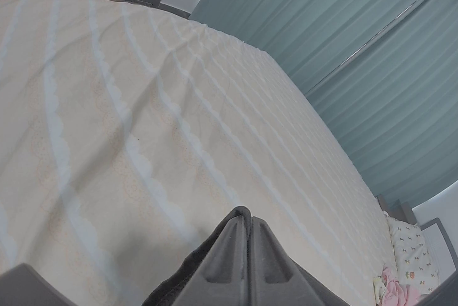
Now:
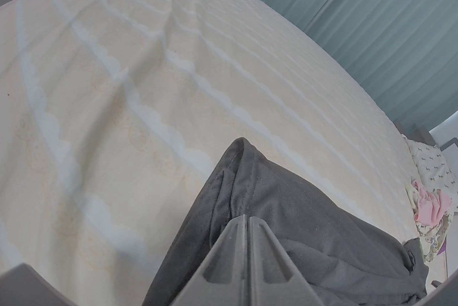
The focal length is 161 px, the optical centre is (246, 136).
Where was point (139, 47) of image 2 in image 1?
[99, 127]
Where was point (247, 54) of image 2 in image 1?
[229, 141]
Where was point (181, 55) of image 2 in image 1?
[144, 145]
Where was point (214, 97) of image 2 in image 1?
[165, 214]
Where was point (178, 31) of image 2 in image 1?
[155, 104]
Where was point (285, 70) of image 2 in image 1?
[269, 160]
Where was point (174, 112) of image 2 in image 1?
[113, 233]
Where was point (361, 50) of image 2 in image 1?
[357, 122]
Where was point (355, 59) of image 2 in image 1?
[350, 130]
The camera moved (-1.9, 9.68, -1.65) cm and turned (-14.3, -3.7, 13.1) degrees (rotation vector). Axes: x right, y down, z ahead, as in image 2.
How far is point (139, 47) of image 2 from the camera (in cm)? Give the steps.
Match in image 1: (99, 127)
Lens distortion: too large to triangulate
Estimated depth ≈ 15.4 cm
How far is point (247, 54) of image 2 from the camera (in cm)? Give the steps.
Match in image 1: (229, 141)
Lens distortion: too large to triangulate
Estimated depth ≈ 27.6 cm
